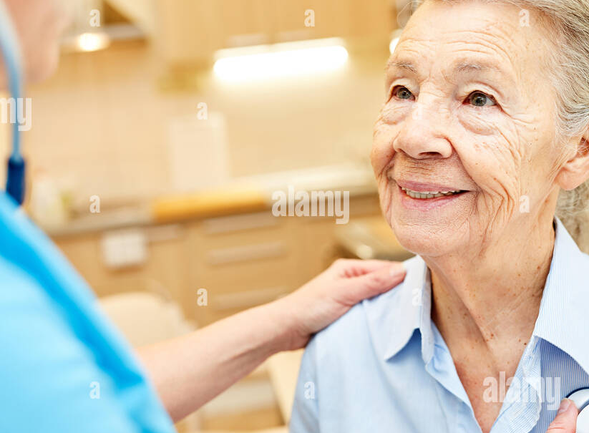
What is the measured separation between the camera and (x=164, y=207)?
3797 mm

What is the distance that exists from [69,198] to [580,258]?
349 centimetres

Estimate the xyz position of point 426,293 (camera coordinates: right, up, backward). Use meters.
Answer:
(0.19, -0.11, -1.07)

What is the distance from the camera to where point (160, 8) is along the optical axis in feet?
13.9

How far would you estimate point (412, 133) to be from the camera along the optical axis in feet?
3.11

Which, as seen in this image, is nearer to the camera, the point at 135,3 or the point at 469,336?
the point at 469,336

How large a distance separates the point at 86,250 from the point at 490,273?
307 cm

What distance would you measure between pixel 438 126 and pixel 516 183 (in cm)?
13

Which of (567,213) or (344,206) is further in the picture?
(344,206)

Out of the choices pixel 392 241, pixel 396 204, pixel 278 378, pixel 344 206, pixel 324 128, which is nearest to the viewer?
pixel 396 204

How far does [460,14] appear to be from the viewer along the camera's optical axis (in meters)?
0.97

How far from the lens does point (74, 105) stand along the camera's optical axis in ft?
14.9

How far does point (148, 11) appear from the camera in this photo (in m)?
4.50

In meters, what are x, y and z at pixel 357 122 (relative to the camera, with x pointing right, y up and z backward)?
(0.40, 0.59, -4.69)

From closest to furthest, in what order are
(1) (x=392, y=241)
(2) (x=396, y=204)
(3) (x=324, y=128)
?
(2) (x=396, y=204) < (1) (x=392, y=241) < (3) (x=324, y=128)

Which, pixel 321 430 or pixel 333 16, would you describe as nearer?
pixel 321 430

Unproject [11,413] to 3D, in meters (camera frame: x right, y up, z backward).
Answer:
(-0.12, -0.08, -0.32)

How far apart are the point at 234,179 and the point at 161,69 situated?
790 mm

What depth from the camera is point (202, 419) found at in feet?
8.04

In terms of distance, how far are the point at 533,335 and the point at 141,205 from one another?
364 cm

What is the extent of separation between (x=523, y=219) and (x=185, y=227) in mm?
2994

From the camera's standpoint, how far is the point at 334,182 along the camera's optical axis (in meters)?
4.16

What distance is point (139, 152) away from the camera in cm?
461
